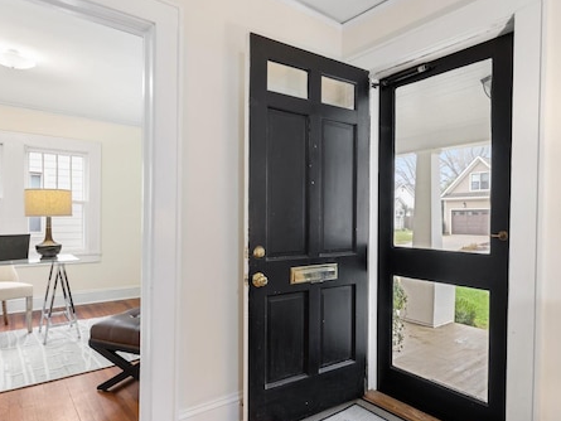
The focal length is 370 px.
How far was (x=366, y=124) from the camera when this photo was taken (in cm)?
239

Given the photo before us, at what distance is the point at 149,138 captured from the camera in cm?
182

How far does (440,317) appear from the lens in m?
2.21

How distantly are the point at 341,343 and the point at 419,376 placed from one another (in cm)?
52

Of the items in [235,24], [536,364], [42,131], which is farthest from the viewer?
[42,131]

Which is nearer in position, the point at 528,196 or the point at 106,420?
the point at 528,196

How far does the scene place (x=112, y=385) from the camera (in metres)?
2.56

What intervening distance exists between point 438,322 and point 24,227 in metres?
4.74

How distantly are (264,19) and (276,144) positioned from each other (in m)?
0.79

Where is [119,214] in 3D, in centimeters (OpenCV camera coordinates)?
(-231, 7, 531)

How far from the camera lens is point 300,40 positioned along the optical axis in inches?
94.2

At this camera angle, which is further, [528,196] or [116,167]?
[116,167]

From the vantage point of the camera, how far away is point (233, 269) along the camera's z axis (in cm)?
209

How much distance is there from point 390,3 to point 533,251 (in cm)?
167

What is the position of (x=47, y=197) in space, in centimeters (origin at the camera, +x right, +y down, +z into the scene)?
(-231, -13, 370)

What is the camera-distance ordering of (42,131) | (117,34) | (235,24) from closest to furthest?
(235,24)
(117,34)
(42,131)

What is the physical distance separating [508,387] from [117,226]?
497 centimetres

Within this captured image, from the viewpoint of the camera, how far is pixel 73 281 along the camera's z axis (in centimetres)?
489

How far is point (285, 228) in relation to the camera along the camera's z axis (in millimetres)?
2076

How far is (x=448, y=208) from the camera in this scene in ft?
7.04

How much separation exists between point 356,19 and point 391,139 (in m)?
0.85

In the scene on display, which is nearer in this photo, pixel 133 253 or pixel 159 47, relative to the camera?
pixel 159 47

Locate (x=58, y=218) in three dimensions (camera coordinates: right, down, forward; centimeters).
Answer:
(-295, 11, 495)
